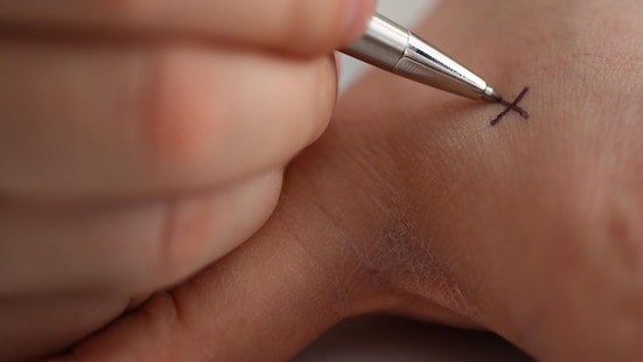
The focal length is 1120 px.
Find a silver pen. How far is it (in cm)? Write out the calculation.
Pixel: (417, 60)
Edges: (363, 36), (501, 98)
Span in the image = sqrt((501 - 363)^2 + (98 - 36)^2) = 151 px
Actual span: about 2.7 cm
Distance = focal length * actual span / span in the image = 1120 * 2.7 / 151 = 20.0 cm
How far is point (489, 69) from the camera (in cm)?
22.9
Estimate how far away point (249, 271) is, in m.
0.212
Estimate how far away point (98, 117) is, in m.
0.159
